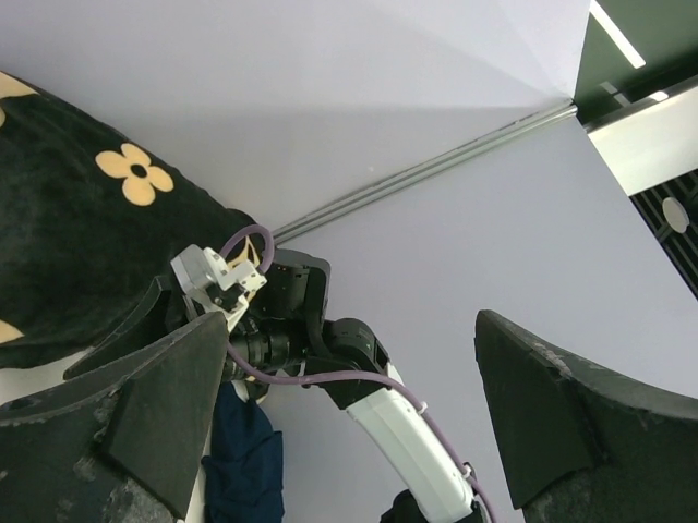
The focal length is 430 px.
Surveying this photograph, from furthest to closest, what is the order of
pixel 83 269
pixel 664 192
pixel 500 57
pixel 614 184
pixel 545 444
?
1. pixel 664 192
2. pixel 614 184
3. pixel 500 57
4. pixel 83 269
5. pixel 545 444

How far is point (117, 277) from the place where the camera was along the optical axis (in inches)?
19.90

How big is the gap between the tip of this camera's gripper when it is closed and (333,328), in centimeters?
29.0

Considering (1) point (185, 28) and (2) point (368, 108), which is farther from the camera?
(2) point (368, 108)

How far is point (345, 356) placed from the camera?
1.343 feet

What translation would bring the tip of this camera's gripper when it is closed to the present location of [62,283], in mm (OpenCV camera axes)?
(-320, 6, 314)

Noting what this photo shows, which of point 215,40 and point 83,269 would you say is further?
point 215,40

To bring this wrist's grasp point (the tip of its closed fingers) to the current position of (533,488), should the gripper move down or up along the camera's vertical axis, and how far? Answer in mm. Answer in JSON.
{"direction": "down", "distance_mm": 34}

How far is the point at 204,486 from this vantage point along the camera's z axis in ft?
2.327

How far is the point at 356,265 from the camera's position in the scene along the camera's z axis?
41.38 inches

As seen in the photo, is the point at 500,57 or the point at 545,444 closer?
the point at 545,444

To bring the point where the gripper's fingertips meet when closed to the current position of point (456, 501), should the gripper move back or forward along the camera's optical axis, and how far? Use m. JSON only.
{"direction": "forward", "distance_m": 0.291}

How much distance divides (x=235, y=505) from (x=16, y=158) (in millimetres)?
613

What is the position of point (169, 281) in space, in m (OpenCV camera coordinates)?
(-0.165, 0.019, 0.375)

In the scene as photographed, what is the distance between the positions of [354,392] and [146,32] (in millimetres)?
556

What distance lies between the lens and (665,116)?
118.8cm

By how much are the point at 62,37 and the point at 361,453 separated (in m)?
0.889

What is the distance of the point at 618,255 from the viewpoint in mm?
866

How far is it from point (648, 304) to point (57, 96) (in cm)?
105.1

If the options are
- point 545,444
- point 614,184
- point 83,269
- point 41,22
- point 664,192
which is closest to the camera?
point 545,444

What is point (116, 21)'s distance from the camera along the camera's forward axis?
0.557 meters

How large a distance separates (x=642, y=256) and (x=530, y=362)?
925 millimetres

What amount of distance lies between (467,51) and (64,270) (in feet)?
2.378

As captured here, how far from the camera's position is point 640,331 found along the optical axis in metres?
0.810

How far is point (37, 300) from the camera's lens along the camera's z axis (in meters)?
0.447

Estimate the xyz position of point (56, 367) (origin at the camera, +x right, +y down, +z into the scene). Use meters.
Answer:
(-0.392, 0.140, 0.550)

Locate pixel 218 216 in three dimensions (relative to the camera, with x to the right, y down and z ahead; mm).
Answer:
(-223, -72, 691)
